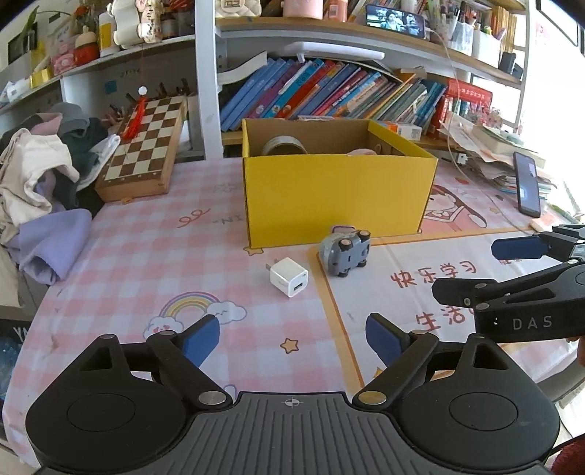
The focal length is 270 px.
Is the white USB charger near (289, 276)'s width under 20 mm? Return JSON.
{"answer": false}
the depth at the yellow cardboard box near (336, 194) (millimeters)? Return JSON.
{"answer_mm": 304}
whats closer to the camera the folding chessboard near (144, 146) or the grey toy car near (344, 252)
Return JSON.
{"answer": "grey toy car"}
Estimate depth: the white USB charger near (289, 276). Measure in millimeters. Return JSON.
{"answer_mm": 267}
